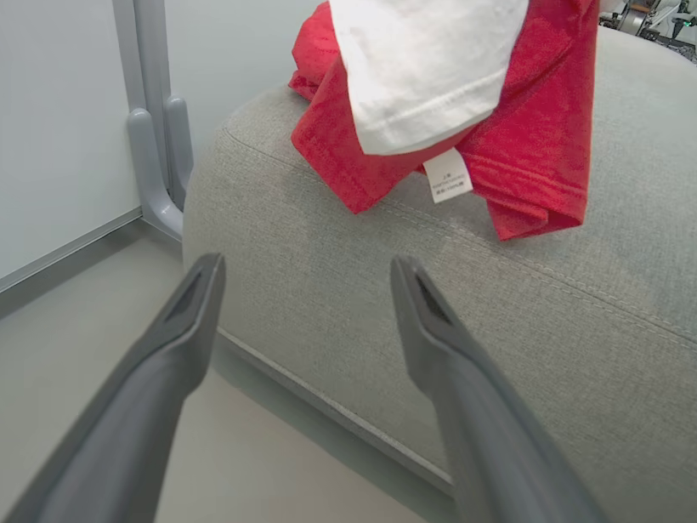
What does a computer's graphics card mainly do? It processes and produces the images that are shown on the screen.
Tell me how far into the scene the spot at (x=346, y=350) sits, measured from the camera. That's 0.372 metres.
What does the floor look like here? Smooth, plain and grey
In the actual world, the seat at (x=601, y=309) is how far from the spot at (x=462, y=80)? Straight line: 0.174 metres.
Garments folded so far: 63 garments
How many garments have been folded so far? So far, 63 garments have been folded.
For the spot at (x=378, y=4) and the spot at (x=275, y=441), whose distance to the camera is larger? Probably the spot at (x=275, y=441).
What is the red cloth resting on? The red cloth is resting on a rounded grey upholstered seat.
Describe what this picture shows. Two grey gripper fingers point toward a grey upholstered seat with red and white cloth lying on it, beside pale panels and a plain floor.
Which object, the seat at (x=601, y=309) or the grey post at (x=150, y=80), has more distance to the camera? The grey post, it's more distant.
